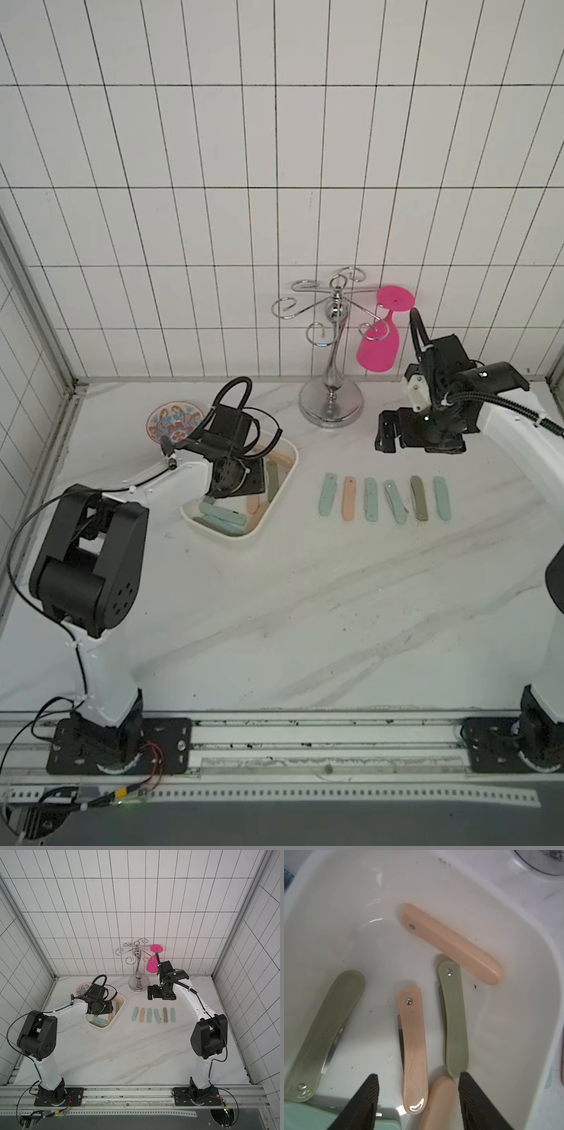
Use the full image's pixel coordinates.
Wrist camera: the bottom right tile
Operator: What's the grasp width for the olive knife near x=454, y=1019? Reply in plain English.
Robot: It measures about 2.0cm.
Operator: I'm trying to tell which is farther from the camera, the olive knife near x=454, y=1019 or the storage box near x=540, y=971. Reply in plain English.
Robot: It would be the olive knife.
